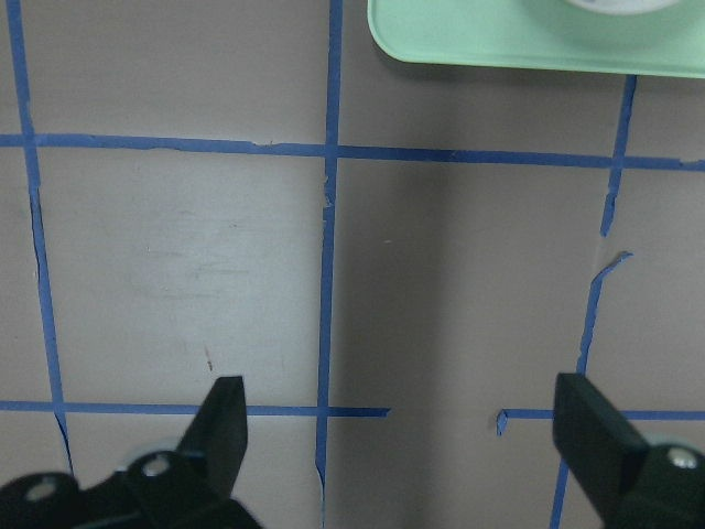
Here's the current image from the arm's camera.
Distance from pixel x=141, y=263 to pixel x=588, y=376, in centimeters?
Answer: Looks like 41.5cm.
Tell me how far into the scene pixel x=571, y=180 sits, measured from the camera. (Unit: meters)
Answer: Estimated at 0.433m.
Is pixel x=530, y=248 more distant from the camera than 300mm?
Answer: yes
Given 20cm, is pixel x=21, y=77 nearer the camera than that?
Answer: no
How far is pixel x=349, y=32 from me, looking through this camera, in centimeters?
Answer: That's 39.7cm.
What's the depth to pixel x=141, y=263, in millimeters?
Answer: Estimated at 436mm.
